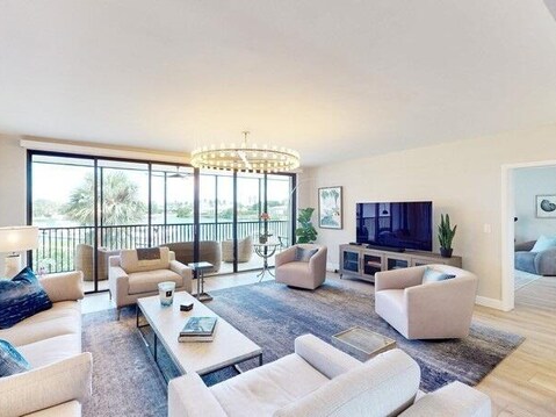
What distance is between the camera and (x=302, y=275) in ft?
15.6

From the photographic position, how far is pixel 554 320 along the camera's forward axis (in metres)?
3.80

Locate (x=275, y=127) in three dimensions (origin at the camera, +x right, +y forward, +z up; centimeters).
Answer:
(-5, 356, 98)

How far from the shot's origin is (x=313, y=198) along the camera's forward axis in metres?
7.01

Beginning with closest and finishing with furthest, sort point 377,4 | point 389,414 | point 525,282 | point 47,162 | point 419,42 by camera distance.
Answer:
1. point 389,414
2. point 377,4
3. point 419,42
4. point 47,162
5. point 525,282

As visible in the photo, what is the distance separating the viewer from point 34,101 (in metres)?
2.65

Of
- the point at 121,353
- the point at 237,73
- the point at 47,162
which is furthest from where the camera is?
the point at 47,162

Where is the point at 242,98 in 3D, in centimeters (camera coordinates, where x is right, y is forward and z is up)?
(-34, 265, 100)

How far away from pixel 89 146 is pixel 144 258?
6.16ft

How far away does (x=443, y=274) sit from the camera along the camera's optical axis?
3275 mm

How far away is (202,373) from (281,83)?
2.16 m

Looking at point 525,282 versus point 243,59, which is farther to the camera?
point 525,282

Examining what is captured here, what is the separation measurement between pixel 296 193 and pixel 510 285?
4.08 metres

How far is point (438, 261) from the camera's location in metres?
4.35

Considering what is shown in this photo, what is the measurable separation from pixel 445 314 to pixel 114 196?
16.2 ft

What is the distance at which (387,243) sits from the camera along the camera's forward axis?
5.25 meters

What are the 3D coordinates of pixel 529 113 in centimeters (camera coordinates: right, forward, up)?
(262, 329, 100)

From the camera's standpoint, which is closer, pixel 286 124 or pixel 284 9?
pixel 284 9

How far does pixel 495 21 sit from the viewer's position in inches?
65.8

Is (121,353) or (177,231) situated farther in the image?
(177,231)

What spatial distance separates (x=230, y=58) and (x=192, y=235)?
14.3 ft

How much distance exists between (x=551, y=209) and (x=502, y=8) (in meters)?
7.19

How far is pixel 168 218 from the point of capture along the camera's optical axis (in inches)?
214
